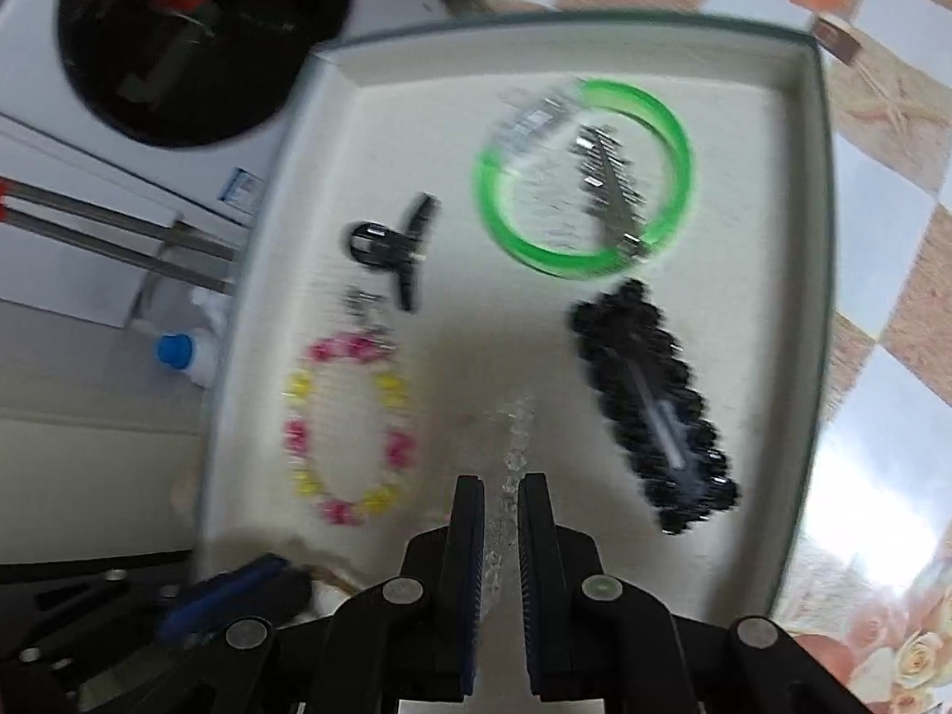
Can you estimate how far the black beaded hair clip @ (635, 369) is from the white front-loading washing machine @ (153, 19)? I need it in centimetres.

It's about 75 centimetres.

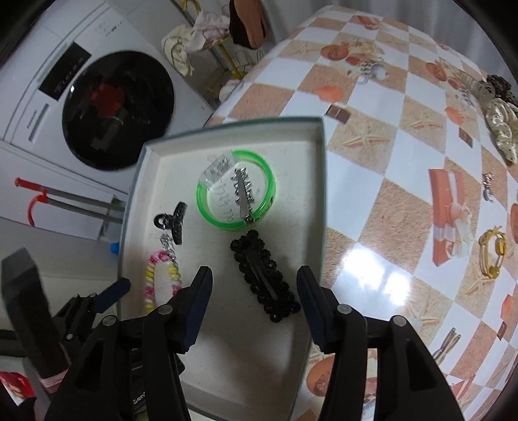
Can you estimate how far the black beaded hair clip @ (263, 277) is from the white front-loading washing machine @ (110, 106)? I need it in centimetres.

It's about 77 centimetres.

